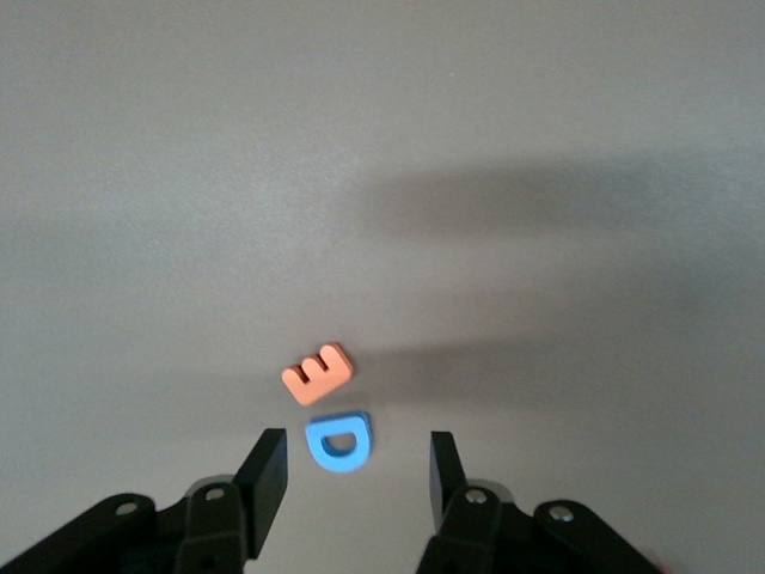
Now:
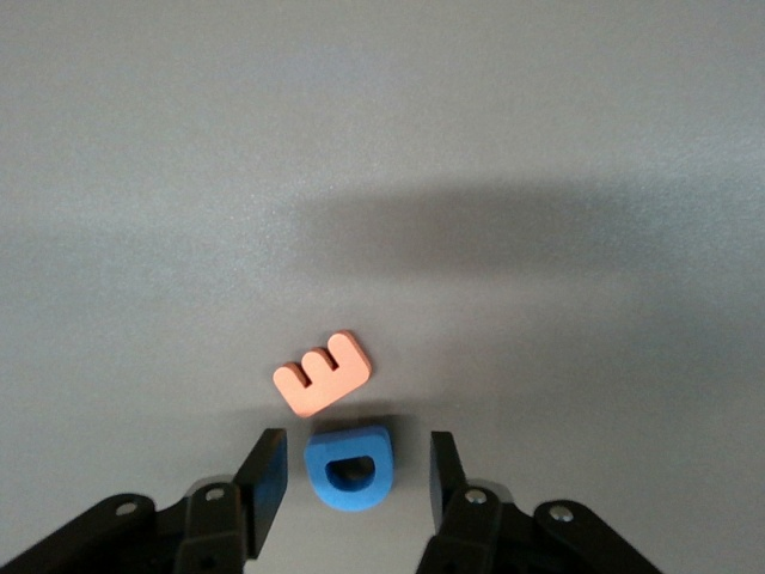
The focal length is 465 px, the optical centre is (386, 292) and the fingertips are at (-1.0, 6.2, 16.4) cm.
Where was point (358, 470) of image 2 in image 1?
[344, 442]
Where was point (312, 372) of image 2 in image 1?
[309, 372]
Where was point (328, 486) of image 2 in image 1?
[320, 453]
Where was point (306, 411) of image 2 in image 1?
[305, 400]
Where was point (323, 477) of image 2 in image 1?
[317, 447]
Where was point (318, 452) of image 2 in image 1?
[314, 429]
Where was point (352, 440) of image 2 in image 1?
[339, 420]
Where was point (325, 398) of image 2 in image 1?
[320, 391]
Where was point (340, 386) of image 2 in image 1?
[331, 382]
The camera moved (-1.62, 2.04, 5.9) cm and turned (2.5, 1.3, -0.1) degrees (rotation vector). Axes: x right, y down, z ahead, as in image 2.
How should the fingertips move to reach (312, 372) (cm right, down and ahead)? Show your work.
In image 1: (309, 372)
Lens distortion: small
With the camera's turn undone = (309, 372) rotated by (-2.5, -1.3, 0.1) degrees = (297, 393)
Shift in y = 393 - 372 = 21 px
Pixels from centre = 393 - 292 = 101 px
Depth = (focal length · move down - pixels from centre · move ahead) / shift = (465 · 2.04 - 101 · 5.9) / 21 = (948.6 - 595.9) / 21 = 352.7 / 21 = 16.8 cm
Right of the camera = (x - centre x) · depth / focal length = (312 - 386) · 16.8 / 465 = -2.7 cm
Down from the camera = (y - centre y) · depth / focal length = (372 - 292) · 16.8 / 465 = 2.9 cm
Offset = (right, down, depth) - fingertips = (-2.7, 2.9, 16.8) - (-1.0, 6.2, 16.4) = (-1.7, -3.3, 0.4) cm
Between the fingers? no
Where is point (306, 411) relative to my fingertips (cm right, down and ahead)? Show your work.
In image 1: (305, 400)
Lens distortion: small
With the camera's turn undone = (305, 400) rotated by (-2.5, -1.3, 0.1) degrees = (293, 422)
Shift in x = 293 - 306 = -13 px
Pixels from centre = 293 - 386 = -93 px
Depth = (focal length · move right - pixels from centre · move ahead) / shift = (465 · (-1.62) - (-93) · 5.9) / (-13) = (-753.3 - (-548.7)) / (-13) = -204.6 / (-13) = 15.7 cm
Right of the camera = (x - centre x) · depth / focal length = (306 - 386) · 15.7 / 465 = -2.7 cm
Down from the camera = (y - centre y) · depth / focal length = (411 - 292) · 15.7 / 465 = 4.0 cm
Offset = (right, down, depth) - fingertips = (-2.7, 4.0, 15.7) - (-1.0, 6.2, 16.4) = (-1.7, -2.2, -0.7) cm
Between the fingers? no
